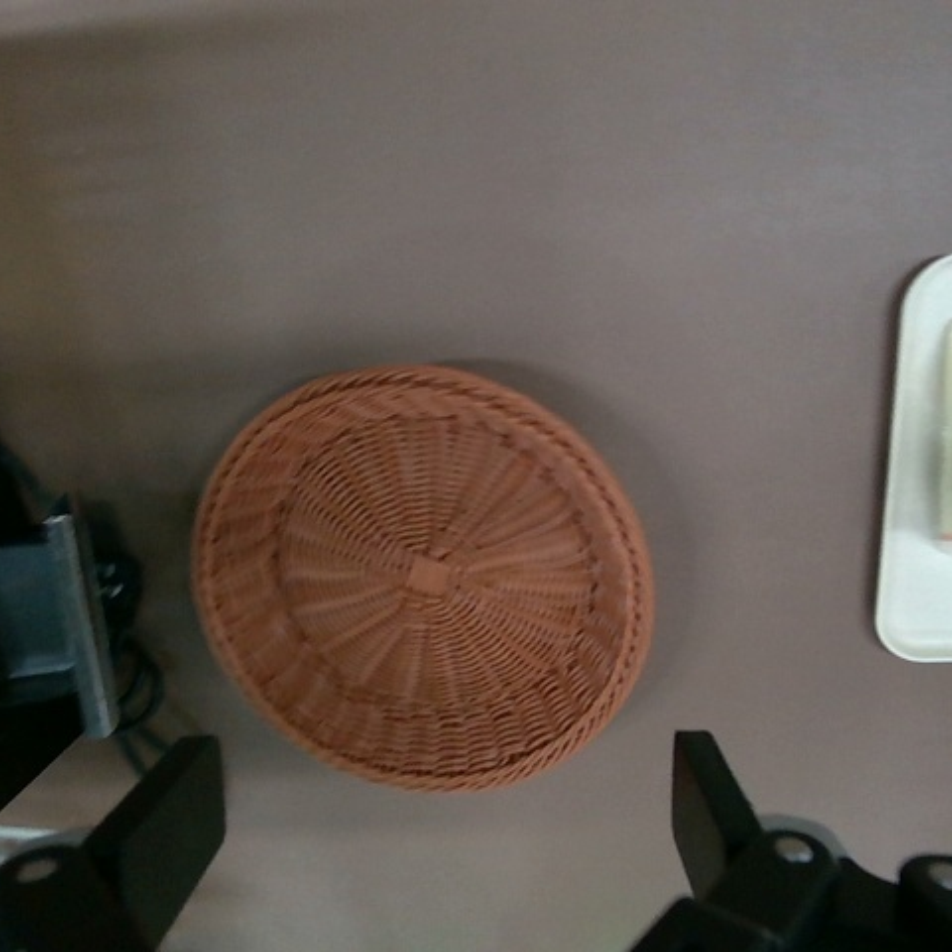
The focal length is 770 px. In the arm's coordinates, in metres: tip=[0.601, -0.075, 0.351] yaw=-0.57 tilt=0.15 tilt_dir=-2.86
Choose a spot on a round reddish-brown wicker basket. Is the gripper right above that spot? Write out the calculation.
Round reddish-brown wicker basket: at (423, 560)
Where the gripper would land: (569, 440)
Gap right in the picture: about -0.100 m
Gap up in the picture: about -0.093 m
Picture right, in the arm's axes = (cos(yaw), sin(yaw)) = (cos(-0.57), sin(-0.57)) = (0.842, -0.540)
Picture up, in the arm's axes = (-sin(yaw), cos(yaw)) = (0.540, 0.842)
Move = gap right * picture right + gap up * picture up = -0.100 * (0.842, -0.540) + (-0.093) * (0.540, 0.842) = (-0.134, -0.024) m
Target = tip + move = (0.601, -0.075) + (-0.134, -0.024) = (0.467, -0.099) m
Distance to move = sqrt((-0.134)^2 + (-0.024)^2) = 0.136 m
Lined up (within 0.02 m)? 0.136 >= 0.02, so no
